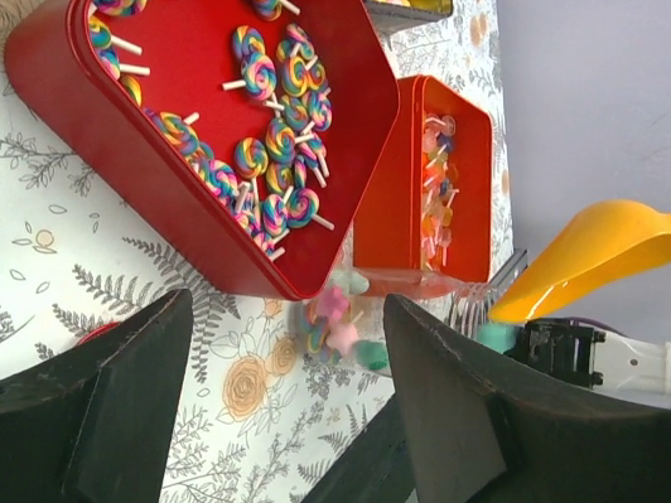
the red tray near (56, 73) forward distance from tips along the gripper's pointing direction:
3.3 inches
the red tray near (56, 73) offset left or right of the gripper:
3.4 inches to the left
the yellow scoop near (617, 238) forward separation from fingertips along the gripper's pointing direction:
3.6 inches
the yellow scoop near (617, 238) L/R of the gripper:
Right
